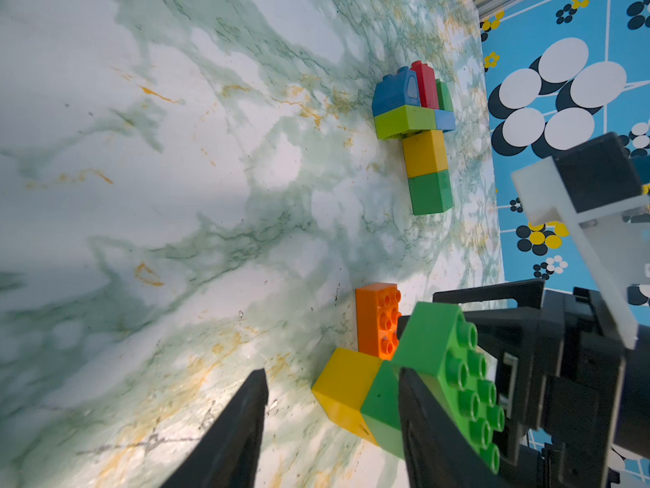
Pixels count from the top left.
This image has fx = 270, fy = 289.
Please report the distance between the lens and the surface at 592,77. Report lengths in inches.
19.7 in
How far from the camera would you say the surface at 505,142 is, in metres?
0.605 m
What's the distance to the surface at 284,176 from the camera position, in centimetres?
16.6 cm
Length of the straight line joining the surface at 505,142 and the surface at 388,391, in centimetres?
65.6 cm
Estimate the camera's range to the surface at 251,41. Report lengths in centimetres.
15.0 cm
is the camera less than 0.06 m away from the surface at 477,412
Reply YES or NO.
NO
